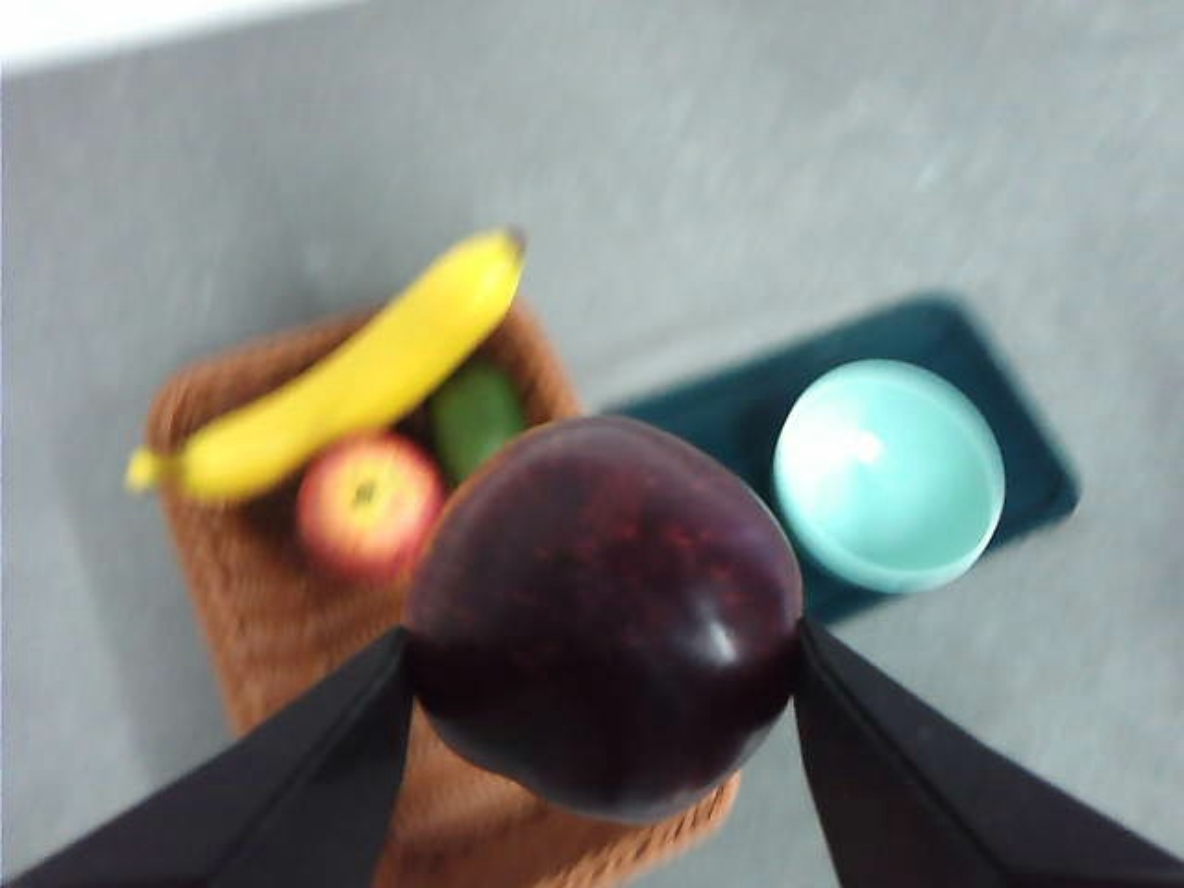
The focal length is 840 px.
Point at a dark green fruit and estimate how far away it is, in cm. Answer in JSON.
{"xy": [476, 415], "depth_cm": 41.4}
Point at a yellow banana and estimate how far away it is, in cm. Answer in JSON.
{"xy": [350, 376], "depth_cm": 40.5}
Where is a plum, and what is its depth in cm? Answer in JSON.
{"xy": [607, 637], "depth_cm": 10.4}
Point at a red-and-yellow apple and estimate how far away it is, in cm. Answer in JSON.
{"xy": [369, 507], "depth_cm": 38.1}
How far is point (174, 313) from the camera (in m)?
0.490
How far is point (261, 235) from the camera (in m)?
0.516
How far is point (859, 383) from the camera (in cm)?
47.3
